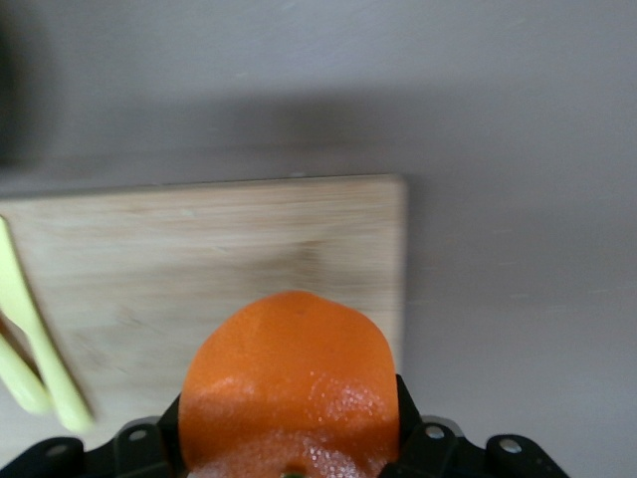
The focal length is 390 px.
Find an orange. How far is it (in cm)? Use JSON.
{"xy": [289, 393], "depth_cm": 10.3}
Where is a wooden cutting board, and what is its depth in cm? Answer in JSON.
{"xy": [135, 271], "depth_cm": 23.6}
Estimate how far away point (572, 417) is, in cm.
32.0
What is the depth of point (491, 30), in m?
0.196
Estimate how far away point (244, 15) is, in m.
0.191
